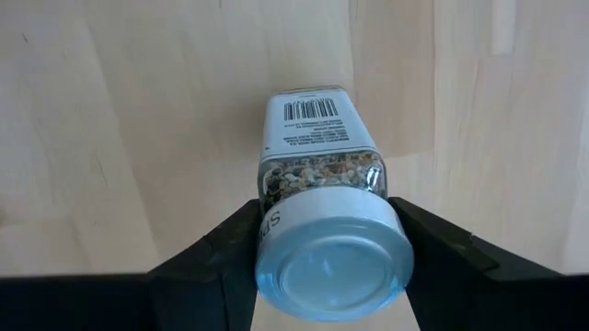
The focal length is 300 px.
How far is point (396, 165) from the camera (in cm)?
18.7
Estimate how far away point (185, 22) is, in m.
0.16
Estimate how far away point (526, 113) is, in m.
0.18
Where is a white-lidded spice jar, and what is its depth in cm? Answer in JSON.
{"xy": [334, 266], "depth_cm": 7.6}
